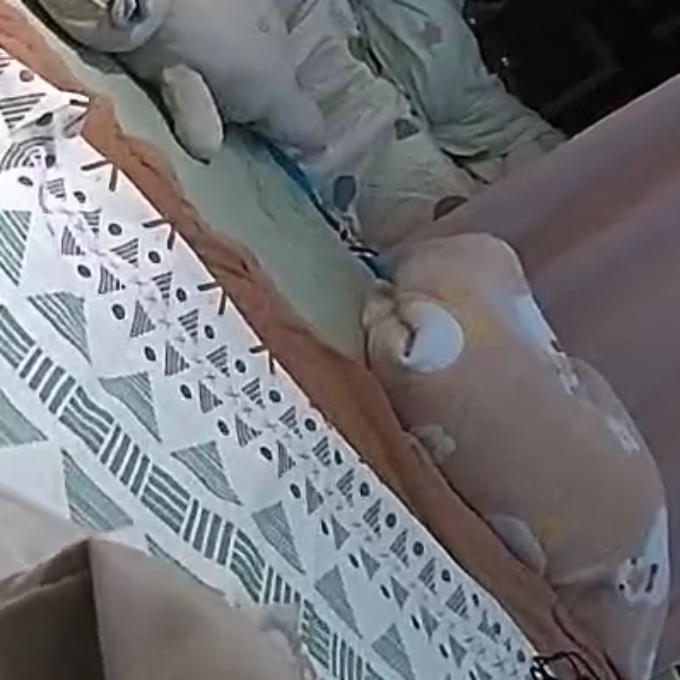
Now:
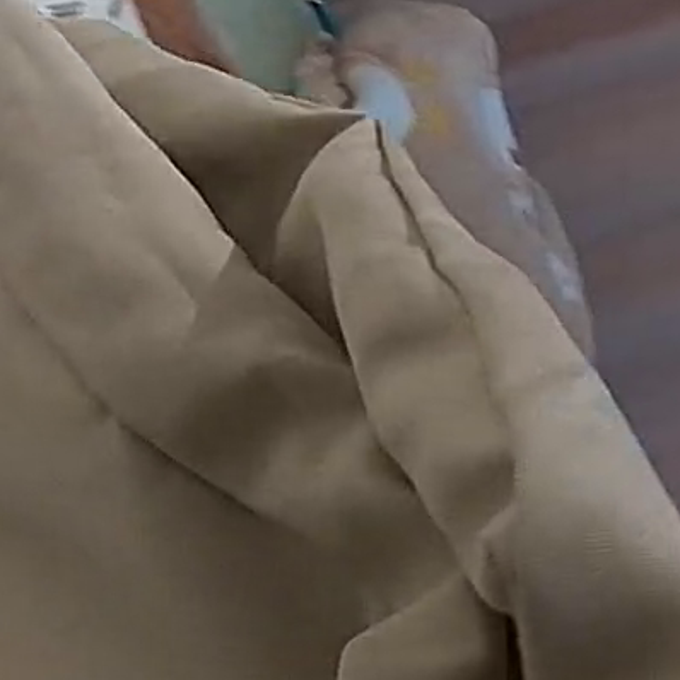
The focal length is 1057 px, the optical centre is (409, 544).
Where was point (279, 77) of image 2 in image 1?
[350, 325]
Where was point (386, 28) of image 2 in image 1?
[426, 267]
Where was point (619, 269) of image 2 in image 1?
[679, 414]
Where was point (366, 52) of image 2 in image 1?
[415, 291]
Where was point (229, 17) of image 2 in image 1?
[300, 287]
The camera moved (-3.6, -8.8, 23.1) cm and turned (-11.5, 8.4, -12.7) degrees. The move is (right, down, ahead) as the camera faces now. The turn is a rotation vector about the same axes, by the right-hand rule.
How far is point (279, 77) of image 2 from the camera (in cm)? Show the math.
In image 1: (350, 325)
Lens distortion: too large to triangulate
Depth by eye ≈ 104.6 cm
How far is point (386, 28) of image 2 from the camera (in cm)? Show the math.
In image 1: (426, 267)
Lens distortion: too large to triangulate
Depth by eye ≈ 109.8 cm
